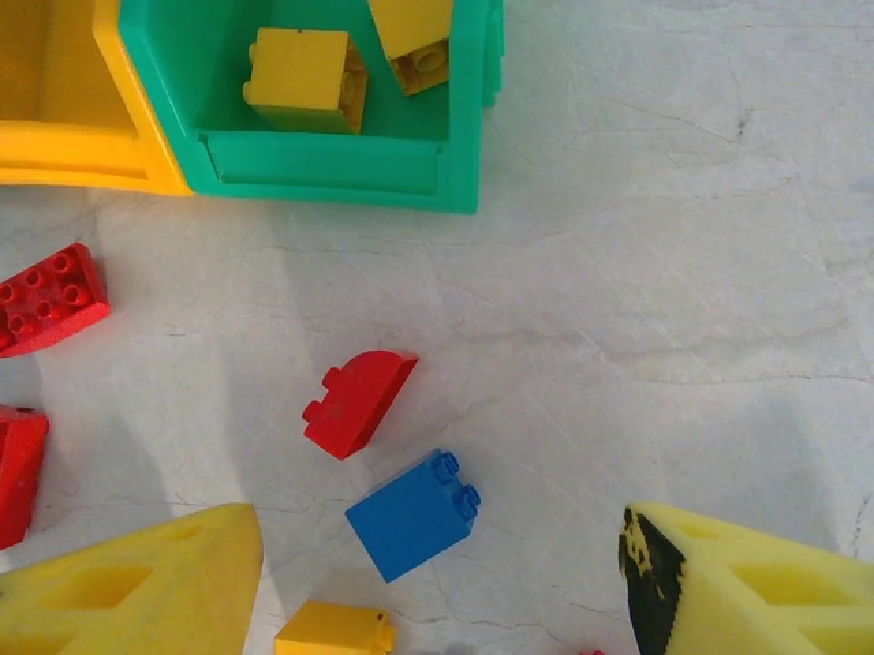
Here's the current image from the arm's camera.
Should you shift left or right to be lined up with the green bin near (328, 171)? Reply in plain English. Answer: Going by the photo, left.
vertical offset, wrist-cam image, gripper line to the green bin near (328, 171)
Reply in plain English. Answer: It's 3.6cm up.
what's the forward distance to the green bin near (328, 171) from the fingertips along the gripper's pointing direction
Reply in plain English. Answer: Roughly 14.3cm.
